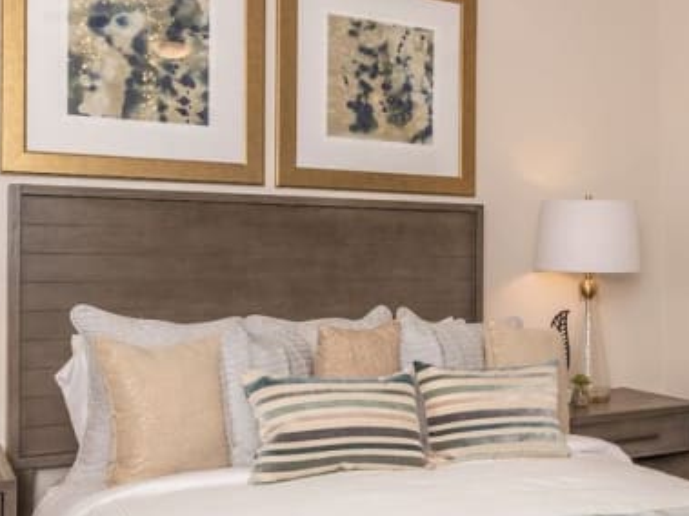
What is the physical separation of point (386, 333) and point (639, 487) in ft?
3.17

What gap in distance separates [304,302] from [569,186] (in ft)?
4.42

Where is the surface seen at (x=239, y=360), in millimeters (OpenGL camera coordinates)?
(-280, -283, -2611)

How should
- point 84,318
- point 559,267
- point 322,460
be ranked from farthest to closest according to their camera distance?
1. point 559,267
2. point 84,318
3. point 322,460

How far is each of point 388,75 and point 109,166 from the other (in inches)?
42.6

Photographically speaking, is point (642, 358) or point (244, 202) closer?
point (244, 202)

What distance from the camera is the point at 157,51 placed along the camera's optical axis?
310 centimetres

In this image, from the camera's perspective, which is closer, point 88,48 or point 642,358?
point 88,48

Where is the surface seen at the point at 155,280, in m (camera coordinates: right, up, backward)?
(-0.59, -0.07, -3.03)

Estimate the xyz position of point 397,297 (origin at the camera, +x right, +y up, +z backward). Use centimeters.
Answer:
(20, -14, -341)

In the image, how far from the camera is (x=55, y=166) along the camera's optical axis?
9.73 ft

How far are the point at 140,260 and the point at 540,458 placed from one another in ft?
4.55

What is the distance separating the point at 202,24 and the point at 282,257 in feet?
2.69

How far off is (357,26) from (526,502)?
2.00 meters

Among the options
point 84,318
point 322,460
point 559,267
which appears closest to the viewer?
point 322,460

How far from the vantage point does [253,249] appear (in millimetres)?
3174

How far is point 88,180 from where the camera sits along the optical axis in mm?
3032

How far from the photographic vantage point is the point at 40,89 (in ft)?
9.70

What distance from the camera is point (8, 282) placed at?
291 cm

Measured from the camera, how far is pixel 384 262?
3394mm

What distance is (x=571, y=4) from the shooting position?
12.8ft

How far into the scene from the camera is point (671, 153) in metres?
4.05

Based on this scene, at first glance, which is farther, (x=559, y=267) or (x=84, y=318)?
(x=559, y=267)
